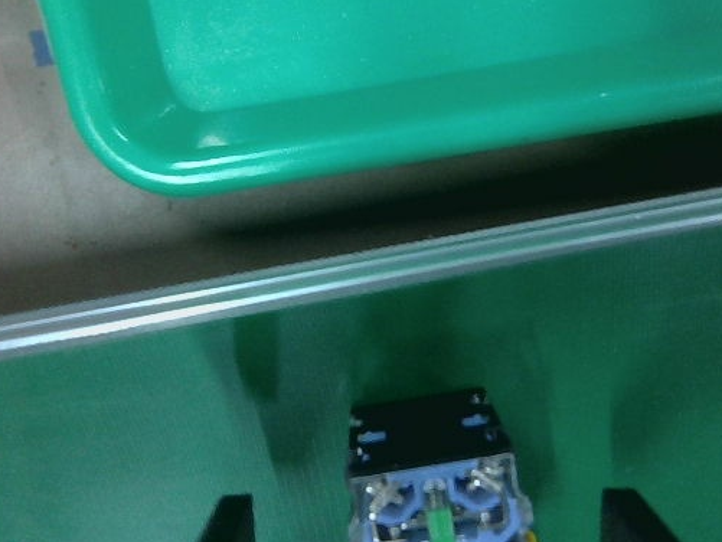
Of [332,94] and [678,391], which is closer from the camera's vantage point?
[678,391]

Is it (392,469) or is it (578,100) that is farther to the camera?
(578,100)

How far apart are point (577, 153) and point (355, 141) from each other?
2.95 inches

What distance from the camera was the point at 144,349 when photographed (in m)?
0.15

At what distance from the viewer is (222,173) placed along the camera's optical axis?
0.594 ft

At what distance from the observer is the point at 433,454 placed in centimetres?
14.1

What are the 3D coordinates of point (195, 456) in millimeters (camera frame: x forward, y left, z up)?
(157, 39, -43)

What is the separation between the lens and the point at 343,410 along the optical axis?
15.5cm

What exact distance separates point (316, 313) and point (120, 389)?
1.87 inches

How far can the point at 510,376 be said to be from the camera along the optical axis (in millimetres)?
154

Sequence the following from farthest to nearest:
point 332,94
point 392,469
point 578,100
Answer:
point 332,94, point 578,100, point 392,469

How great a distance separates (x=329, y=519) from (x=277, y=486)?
0.051ft

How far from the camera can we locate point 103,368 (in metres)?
0.15

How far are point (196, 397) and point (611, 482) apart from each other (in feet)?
0.33

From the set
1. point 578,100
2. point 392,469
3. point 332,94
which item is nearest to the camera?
point 392,469

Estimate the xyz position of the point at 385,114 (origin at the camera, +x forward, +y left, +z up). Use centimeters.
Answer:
(18.5, -0.7, 4.3)

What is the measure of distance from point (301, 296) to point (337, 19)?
0.09 m

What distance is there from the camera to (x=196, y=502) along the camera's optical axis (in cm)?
16.0

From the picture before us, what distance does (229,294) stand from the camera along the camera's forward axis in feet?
0.51

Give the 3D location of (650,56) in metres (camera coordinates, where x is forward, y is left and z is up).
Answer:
(0.186, -0.081, 0.060)

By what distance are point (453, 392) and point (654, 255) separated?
0.05 metres

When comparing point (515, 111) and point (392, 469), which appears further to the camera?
point (515, 111)

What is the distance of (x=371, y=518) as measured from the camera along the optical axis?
0.14 metres
